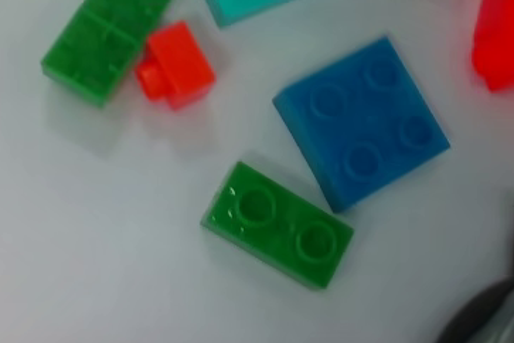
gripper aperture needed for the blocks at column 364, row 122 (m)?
0.033m.
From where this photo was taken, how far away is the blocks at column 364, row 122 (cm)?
20.5cm.
